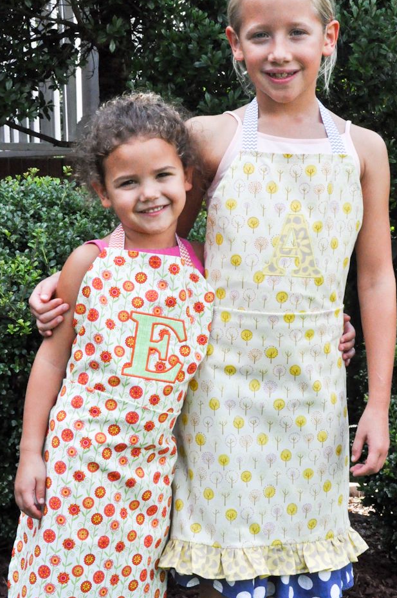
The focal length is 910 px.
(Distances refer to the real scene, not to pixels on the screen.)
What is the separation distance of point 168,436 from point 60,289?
17.7 inches

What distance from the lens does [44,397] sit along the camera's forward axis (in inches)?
87.0

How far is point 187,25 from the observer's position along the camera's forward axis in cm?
359

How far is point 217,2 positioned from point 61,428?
7.29 ft

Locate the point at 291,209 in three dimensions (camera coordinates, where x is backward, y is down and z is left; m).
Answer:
(-2.24, -0.22, -0.23)

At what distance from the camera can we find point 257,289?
7.32 ft

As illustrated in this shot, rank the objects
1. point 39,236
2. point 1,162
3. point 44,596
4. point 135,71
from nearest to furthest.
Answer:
point 44,596 < point 39,236 < point 135,71 < point 1,162

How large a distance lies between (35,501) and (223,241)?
78 centimetres

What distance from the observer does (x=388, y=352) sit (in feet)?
7.87

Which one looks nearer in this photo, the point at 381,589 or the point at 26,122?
the point at 381,589

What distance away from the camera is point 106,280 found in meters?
2.16

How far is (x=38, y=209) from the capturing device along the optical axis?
322 centimetres

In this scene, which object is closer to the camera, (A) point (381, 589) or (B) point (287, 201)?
(B) point (287, 201)

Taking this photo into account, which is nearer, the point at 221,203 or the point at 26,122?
the point at 221,203

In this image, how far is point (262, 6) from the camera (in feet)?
7.19

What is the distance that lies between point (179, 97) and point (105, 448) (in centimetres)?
186

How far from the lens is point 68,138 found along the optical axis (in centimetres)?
631

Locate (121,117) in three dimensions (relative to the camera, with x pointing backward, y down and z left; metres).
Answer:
(-2.20, -0.44, 0.19)

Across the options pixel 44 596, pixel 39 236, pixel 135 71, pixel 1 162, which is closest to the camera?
pixel 44 596

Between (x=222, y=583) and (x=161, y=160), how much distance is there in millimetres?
1059

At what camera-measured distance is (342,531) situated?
7.78ft

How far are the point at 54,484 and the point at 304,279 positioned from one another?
0.78 metres

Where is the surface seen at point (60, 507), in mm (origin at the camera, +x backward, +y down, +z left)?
(-2121, 489, 325)
